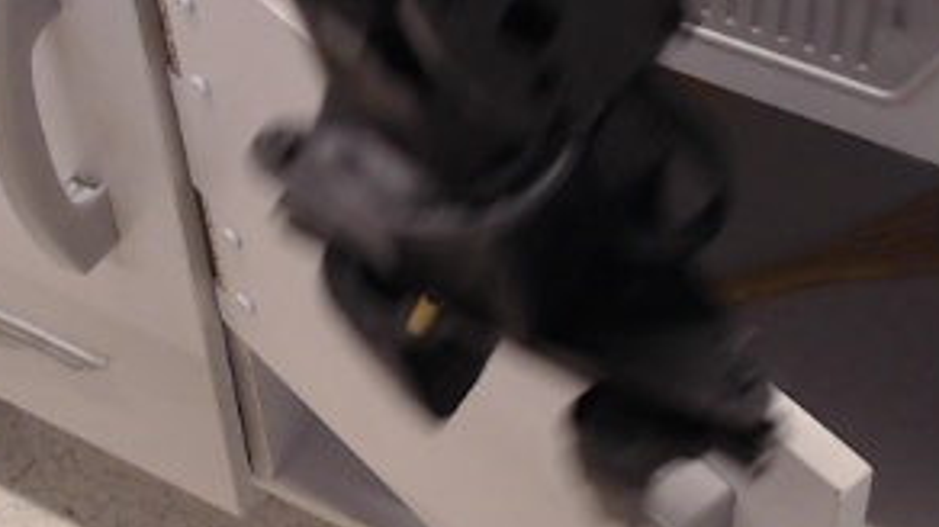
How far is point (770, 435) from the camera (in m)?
0.33
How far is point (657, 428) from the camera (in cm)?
32.9
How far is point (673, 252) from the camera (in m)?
0.33
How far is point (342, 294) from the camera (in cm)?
35.4
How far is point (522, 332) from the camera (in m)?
0.32
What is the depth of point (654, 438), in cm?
33.0
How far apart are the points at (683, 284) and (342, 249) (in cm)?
6.7
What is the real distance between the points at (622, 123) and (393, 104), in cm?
5.9
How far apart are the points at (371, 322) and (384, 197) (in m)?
0.07
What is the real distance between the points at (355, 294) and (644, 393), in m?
0.06
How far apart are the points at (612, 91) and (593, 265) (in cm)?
5.9
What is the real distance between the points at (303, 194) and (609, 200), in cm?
5.7
